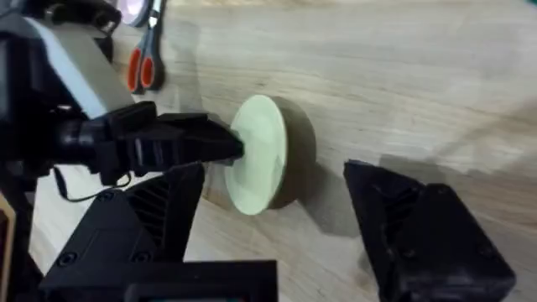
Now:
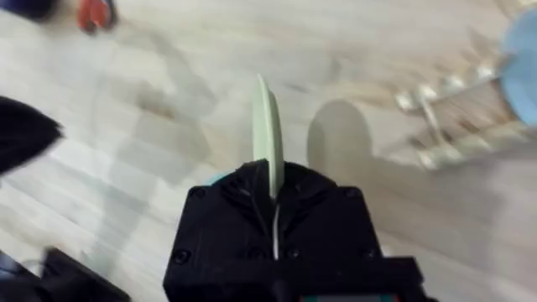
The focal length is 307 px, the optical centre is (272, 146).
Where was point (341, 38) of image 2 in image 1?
[476, 92]
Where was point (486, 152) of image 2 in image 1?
out of view
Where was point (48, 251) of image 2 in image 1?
out of view
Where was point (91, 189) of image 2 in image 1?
hidden
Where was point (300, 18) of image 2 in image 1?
[396, 60]
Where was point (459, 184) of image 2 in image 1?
out of view
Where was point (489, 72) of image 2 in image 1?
out of view
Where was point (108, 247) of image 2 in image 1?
out of view
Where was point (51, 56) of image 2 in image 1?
hidden
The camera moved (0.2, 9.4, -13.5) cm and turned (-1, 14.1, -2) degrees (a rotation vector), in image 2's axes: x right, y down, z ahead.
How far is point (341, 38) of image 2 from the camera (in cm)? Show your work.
In image 1: (476, 92)
Lens distortion: small
With the camera's turn undone = (476, 92) rotated by (1, -14.1, 2) degrees = (383, 98)
Shift in y = 98 - 38 = 60 px
Pixels from centre = 98 - 146 = -48 px
Depth = (focal length × move down - pixels from centre × move ahead) / shift = (307 × 9.4 - (-48) × (-13.5)) / 60 = (2885.8 - 648) / 60 = 2237.8 / 60 = 37.3 cm
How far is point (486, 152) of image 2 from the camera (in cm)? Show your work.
In image 1: out of view, so can't triangulate
Estimated depth ≈ 30.5 cm
